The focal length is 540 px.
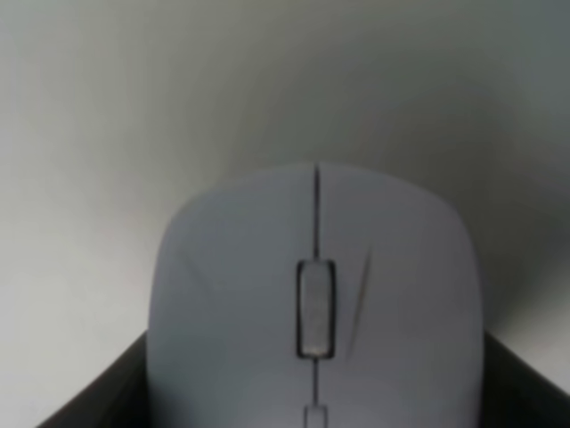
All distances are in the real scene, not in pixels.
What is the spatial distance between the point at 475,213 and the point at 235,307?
5.6 centimetres

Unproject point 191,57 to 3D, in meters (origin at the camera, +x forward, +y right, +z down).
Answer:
(0.104, -0.018, -0.029)

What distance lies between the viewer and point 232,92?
0.347ft

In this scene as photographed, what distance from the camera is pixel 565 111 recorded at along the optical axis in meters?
0.104

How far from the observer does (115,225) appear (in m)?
0.119

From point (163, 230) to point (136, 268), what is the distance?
1.2cm

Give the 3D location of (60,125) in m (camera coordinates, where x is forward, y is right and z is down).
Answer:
(0.110, -0.045, -0.017)

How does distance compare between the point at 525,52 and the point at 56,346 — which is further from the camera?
the point at 56,346

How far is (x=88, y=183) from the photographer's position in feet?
0.377

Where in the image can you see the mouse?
(315, 294)

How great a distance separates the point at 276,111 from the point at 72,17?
4.2cm

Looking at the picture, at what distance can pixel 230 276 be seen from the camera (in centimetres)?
8.9

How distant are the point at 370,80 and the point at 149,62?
0.139 ft

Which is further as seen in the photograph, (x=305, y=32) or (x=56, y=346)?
(x=56, y=346)

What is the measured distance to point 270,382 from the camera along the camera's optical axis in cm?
8.7

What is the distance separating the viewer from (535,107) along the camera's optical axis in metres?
0.104

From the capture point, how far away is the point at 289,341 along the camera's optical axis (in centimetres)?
8.7

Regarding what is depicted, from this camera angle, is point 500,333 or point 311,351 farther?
point 500,333
